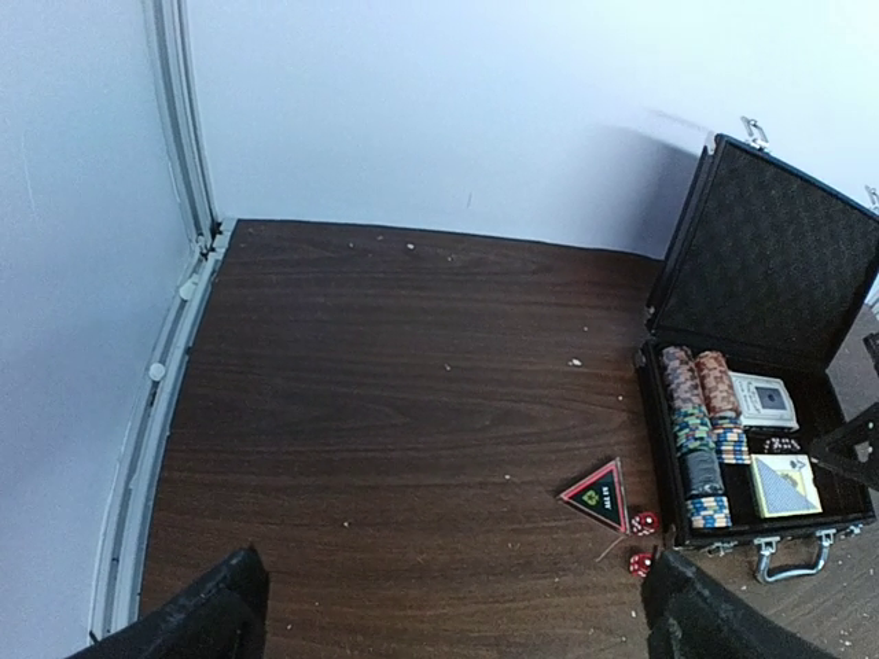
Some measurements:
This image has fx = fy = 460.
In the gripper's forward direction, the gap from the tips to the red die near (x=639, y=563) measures 15 centimeters.
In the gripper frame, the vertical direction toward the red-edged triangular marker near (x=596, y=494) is down.
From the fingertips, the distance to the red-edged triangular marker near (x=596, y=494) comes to 29 centimeters.
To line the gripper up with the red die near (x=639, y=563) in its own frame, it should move 14 centimeters to the right and 20 centimeters down.
